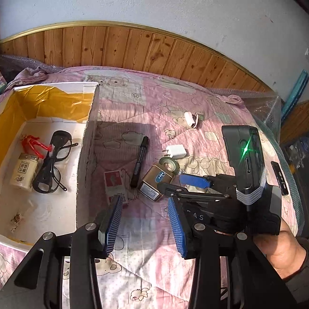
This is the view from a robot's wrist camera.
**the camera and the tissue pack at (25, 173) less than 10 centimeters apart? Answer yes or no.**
no

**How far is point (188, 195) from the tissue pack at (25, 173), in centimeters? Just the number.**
29.3

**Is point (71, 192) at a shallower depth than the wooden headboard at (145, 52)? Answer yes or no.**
yes

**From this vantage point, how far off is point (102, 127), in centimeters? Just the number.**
35.5

